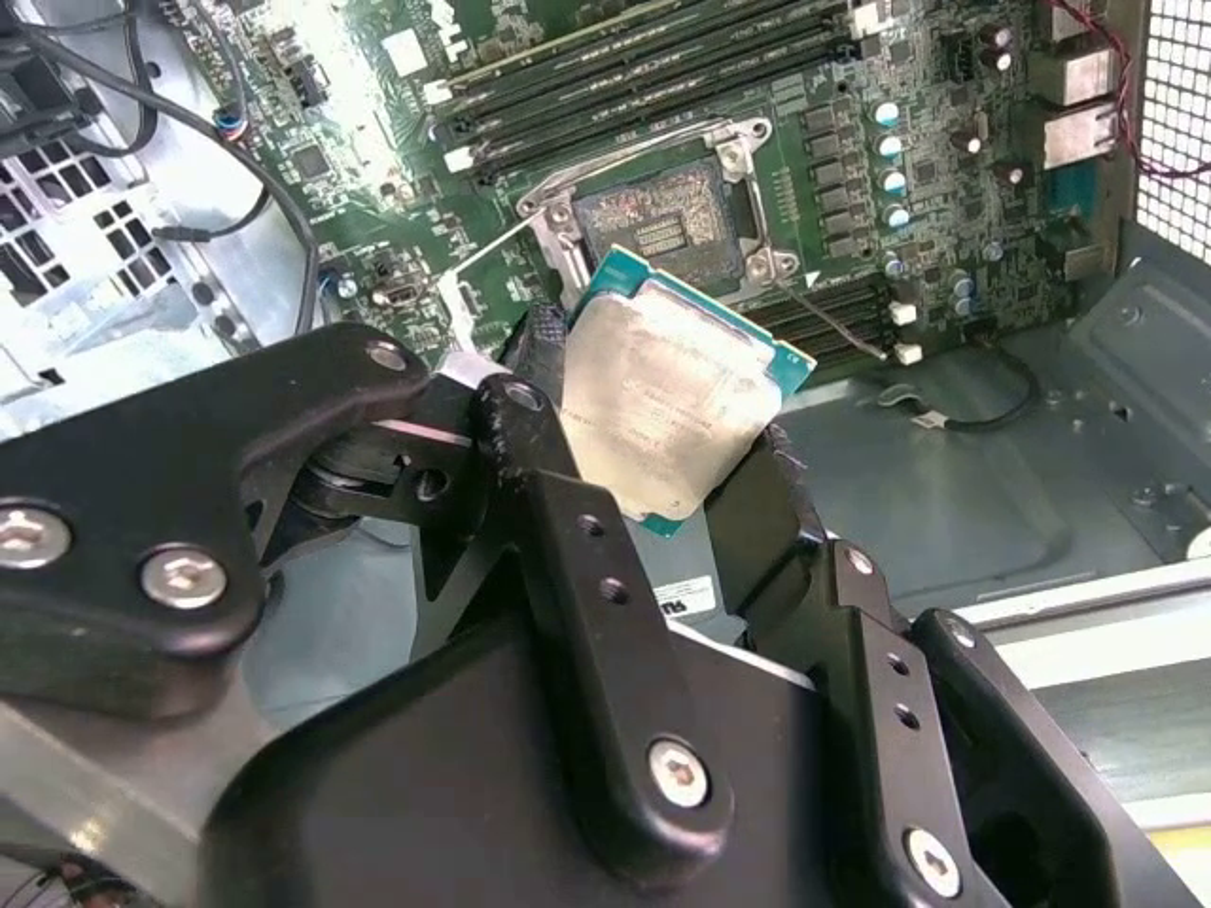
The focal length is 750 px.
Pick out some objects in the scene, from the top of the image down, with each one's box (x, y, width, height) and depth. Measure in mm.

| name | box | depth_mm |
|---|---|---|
| red wire | [1044, 0, 167, 180] | 251 |
| green motherboard | [168, 0, 945, 369] | 284 |
| black cable | [68, 0, 91, 159] | 273 |
| black cable | [151, 187, 121, 57] | 313 |
| black cable | [318, 274, 24, 51] | 330 |
| black cable | [889, 342, 154, 93] | 313 |

